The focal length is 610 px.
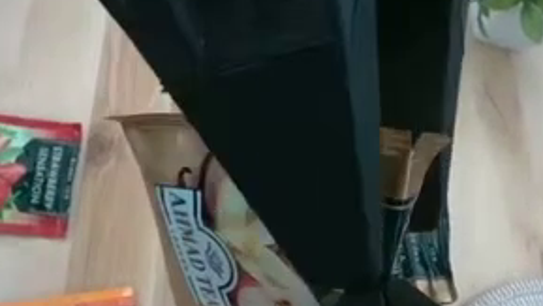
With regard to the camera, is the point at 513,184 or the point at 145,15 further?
the point at 513,184

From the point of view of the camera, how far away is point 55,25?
0.374 meters

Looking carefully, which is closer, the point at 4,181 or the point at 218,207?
the point at 218,207

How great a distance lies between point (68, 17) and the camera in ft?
1.241

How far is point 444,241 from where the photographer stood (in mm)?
305

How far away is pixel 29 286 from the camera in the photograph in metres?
0.304

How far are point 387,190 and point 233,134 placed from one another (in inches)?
1.49

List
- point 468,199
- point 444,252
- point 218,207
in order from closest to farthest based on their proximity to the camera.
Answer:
point 218,207, point 444,252, point 468,199

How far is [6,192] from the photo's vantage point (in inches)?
12.53

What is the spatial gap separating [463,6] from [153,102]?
276 millimetres

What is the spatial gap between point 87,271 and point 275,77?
0.263 metres

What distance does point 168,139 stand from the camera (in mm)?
142

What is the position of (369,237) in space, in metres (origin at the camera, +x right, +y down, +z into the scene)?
(0.014, 0.012, 0.085)

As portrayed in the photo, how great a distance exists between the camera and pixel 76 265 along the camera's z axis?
31.4 centimetres

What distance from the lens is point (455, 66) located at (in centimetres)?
11.4

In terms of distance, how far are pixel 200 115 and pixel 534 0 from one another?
1.183ft

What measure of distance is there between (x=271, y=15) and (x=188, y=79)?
0.015 m

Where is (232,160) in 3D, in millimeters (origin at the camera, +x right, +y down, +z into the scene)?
(-5, 1, 87)

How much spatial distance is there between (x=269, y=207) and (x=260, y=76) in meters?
0.020

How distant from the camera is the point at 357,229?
85 millimetres

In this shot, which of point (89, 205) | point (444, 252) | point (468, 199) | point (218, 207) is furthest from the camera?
point (468, 199)

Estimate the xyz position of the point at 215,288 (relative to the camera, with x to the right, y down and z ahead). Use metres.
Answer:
(-0.013, 0.033, 0.146)

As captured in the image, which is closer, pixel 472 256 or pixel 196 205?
pixel 196 205
